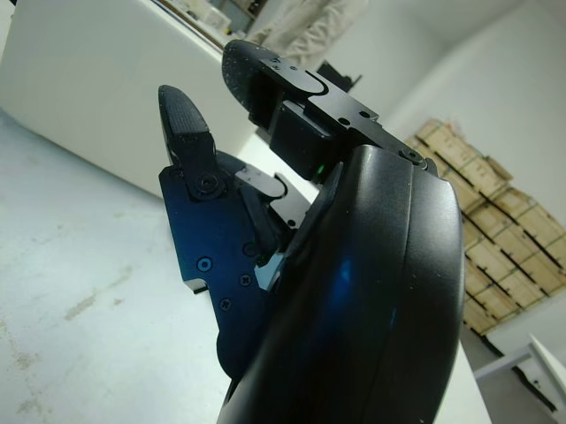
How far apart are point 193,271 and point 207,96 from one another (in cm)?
22.1

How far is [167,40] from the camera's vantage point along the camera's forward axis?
0.736ft

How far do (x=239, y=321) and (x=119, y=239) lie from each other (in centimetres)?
21.3

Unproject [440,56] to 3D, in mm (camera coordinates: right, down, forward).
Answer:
(1835, -1655, 2890)

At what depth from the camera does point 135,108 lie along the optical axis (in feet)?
0.847

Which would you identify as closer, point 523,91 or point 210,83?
point 210,83

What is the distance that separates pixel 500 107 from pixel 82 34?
3.542 m

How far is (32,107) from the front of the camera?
0.249 metres

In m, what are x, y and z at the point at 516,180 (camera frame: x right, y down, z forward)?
(2.411, -0.265, 2.595)

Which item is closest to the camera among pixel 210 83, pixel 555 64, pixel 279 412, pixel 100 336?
pixel 279 412

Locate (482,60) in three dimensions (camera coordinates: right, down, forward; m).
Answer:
(2.154, -1.518, 2.692)

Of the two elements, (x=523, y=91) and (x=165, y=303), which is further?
(x=523, y=91)

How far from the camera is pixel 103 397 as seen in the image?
0.532ft

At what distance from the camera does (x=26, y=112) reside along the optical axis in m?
0.252

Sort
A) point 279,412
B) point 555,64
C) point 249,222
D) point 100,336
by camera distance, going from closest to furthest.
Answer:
1. point 279,412
2. point 249,222
3. point 100,336
4. point 555,64

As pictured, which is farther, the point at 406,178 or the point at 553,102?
the point at 553,102

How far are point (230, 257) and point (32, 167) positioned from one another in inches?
10.50

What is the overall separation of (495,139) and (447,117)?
0.506 meters

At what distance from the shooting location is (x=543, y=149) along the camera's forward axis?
2.469 meters

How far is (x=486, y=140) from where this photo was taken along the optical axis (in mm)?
2710

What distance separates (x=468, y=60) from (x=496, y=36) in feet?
1.037

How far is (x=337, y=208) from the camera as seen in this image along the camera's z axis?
6.2cm

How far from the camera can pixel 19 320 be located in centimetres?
16.4
